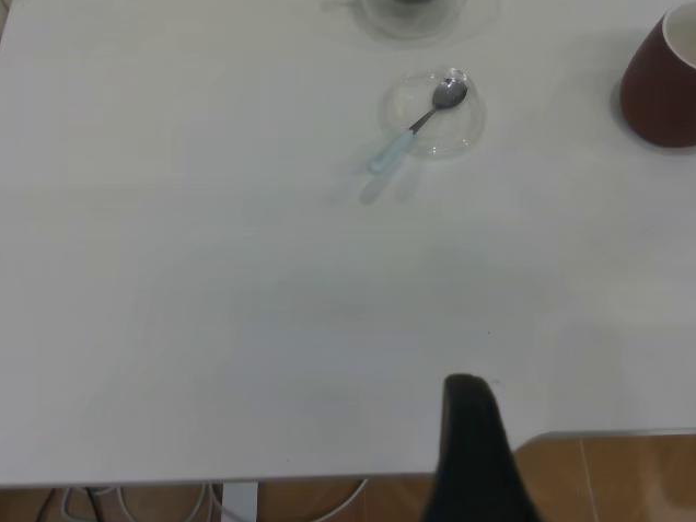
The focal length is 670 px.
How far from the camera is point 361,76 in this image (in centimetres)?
59.7

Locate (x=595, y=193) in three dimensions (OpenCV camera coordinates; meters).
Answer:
(0.200, -0.055, 0.543)

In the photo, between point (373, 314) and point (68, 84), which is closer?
point (373, 314)

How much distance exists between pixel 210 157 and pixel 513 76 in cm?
27.3

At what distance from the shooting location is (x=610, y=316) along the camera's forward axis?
0.497 meters

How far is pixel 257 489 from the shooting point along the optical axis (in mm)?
1174

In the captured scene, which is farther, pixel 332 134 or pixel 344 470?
pixel 332 134

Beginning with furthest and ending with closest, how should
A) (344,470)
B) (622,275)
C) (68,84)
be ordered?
1. (68,84)
2. (622,275)
3. (344,470)

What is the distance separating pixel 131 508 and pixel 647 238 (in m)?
0.995

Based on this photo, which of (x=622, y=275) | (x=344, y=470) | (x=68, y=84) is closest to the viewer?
(x=344, y=470)

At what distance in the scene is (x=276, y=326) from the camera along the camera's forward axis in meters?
0.495

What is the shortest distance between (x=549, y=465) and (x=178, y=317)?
96.8 centimetres

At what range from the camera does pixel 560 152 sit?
22.05 inches

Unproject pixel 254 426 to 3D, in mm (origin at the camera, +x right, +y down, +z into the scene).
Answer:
(-65, 115, 464)

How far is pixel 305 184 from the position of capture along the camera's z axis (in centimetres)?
54.8

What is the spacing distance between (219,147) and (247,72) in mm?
81

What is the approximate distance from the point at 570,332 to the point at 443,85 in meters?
0.239

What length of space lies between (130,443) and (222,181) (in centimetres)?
21.5

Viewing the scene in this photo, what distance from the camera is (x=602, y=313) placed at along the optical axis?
49.8cm

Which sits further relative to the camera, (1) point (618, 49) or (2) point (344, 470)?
(1) point (618, 49)

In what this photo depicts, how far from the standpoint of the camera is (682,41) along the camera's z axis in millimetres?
512

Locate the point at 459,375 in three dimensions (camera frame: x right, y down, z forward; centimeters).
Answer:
(7.8, 8.1, 47.0)

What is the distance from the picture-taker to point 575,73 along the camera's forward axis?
596 mm
